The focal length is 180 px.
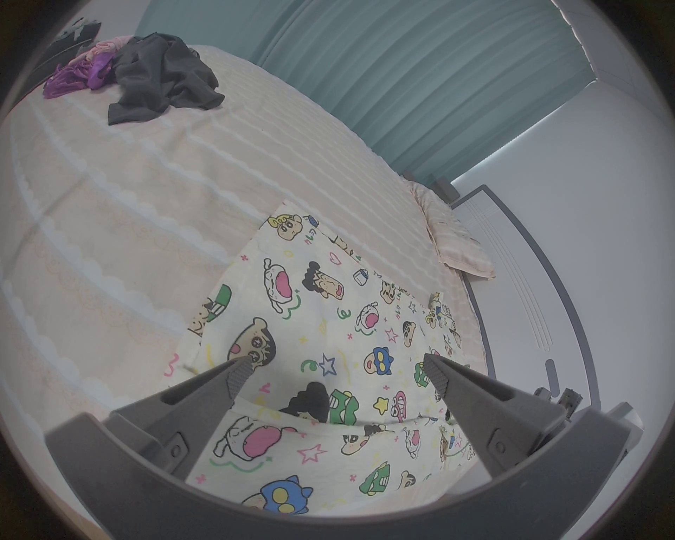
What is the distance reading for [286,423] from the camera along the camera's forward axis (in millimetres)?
116

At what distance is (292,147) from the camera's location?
1.177 feet

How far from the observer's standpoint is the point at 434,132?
1072 millimetres

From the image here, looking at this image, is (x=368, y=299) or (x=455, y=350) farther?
(x=455, y=350)

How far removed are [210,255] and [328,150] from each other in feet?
1.597

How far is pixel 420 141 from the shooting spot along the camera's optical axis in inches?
45.60

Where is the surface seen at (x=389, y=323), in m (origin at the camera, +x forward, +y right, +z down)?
(0.286, 0.086, 0.088)

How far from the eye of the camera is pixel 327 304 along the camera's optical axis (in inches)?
8.74

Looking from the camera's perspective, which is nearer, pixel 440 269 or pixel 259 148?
pixel 259 148

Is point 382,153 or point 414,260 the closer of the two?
point 414,260

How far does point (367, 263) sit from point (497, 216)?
111.7cm

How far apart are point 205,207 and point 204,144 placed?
133mm

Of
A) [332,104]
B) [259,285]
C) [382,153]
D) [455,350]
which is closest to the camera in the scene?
[259,285]

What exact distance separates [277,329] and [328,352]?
6.4cm

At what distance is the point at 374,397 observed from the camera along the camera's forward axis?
0.643 ft

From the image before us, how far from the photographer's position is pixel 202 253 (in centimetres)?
15.0

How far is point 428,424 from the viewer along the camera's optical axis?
8.23 inches

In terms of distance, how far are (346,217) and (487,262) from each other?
2.809ft

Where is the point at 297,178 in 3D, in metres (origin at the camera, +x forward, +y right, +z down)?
(0.309, -0.072, -0.169)

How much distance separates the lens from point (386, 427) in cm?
16.6

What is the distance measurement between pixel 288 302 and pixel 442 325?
1.301 feet

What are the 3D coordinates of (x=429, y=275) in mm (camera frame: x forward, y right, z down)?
(517, 282, 15)

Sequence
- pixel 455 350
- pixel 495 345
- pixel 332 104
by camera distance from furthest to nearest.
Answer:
pixel 332 104 > pixel 495 345 > pixel 455 350
